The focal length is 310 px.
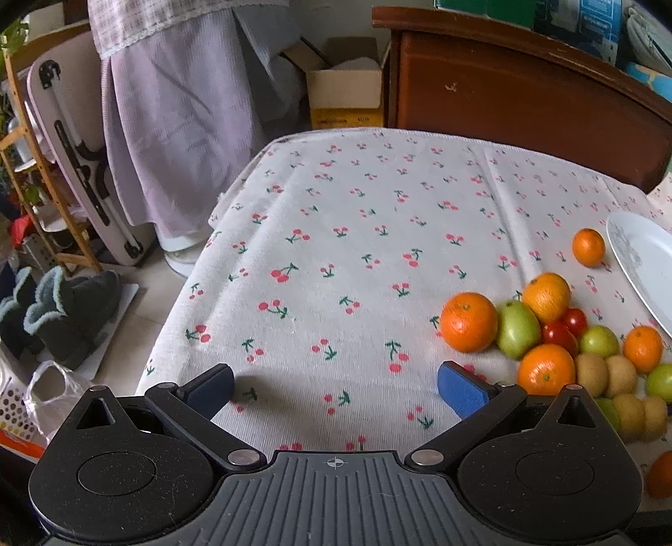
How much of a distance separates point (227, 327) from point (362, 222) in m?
0.125

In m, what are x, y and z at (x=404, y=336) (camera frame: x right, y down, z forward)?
(0.037, 0.025, 0.166)

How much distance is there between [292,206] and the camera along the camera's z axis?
0.807ft

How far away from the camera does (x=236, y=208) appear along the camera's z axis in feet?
0.830

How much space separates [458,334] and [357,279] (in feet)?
0.241

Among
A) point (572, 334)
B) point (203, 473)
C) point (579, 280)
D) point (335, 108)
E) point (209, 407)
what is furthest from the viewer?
point (335, 108)

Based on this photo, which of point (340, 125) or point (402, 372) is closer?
point (402, 372)

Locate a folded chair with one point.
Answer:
[75, 159]

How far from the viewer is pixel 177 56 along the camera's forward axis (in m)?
0.321

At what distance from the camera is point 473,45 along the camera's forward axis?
24.5 centimetres

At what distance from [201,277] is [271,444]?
12.2 cm

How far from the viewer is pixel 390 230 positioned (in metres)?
0.226

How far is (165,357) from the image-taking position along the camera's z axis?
0.156 m

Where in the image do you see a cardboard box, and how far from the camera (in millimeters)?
[345,92], 432 millimeters

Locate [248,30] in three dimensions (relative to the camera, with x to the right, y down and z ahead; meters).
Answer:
(-0.130, -0.379, 0.327)

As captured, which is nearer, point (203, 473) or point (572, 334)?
point (203, 473)

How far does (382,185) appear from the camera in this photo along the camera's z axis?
27.0cm

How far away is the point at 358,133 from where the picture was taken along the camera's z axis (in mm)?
340

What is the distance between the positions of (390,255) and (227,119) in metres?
0.375

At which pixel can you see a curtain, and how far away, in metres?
[177,125], 0.402 metres
